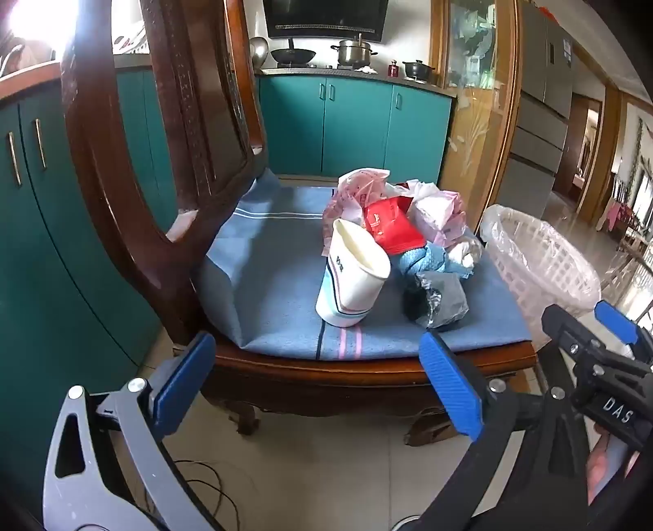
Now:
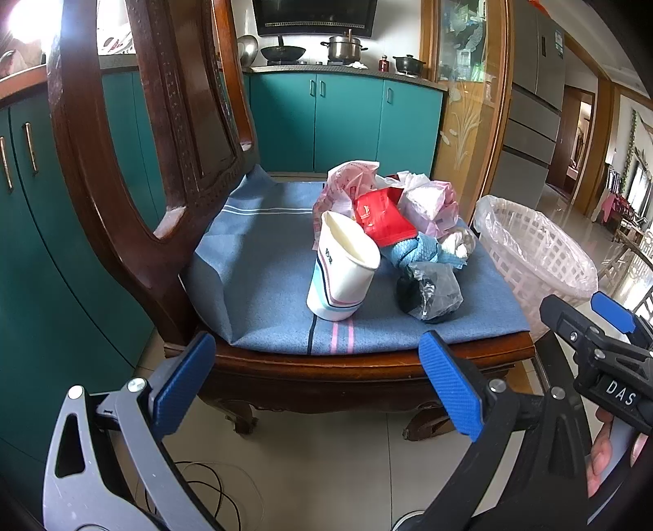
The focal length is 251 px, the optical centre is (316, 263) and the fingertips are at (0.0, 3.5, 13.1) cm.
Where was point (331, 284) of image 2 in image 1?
[341, 291]
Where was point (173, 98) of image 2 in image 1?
[187, 101]
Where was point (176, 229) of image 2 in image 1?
[189, 232]
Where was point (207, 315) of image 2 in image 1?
[216, 318]
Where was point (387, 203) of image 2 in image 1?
[397, 211]
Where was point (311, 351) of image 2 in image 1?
[319, 356]
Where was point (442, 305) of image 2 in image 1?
[447, 314]
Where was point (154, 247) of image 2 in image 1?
[165, 248]
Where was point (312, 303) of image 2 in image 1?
[321, 309]
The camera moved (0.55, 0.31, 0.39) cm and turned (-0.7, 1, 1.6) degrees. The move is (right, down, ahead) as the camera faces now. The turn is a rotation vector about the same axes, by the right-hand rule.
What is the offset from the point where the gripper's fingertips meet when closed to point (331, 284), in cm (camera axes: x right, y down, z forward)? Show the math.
Same point in image 1: (341, 291)
Lens distortion: small
Corrected for the turn = (341, 291) rotated by (0.7, -1, -1.6) degrees = (337, 287)
Disparity in x = 337 - 331 = 6 px, too small to triangulate
Depth by eye ≈ 20.5 cm
Right of the camera = (x - centre x) × depth / focal length = (331 - 316) × 20.5 / 251 = 1.2 cm
Down from the camera = (y - centre y) × depth / focal length = (284 - 263) × 20.5 / 251 = 1.7 cm
Offset = (right, down, depth) - fingertips = (1.2, 1.7, 20.5) - (0.0, 3.5, 13.1) = (1.2, -1.8, 7.4) cm
Is that point where the fingertips would close? no
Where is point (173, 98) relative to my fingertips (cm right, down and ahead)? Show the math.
Same point in image 1: (187, 101)
Lens distortion: too large to triangulate
Depth by eye ≈ 18.4 cm
Right of the camera ≈ -14.6 cm
Down from the camera ≈ -16.9 cm
Offset = (right, down, depth) - fingertips = (-14.6, -16.9, 18.4) - (0.0, 3.5, 13.1) = (-14.6, -20.4, 5.3) cm
Is that point where the fingertips would close? no
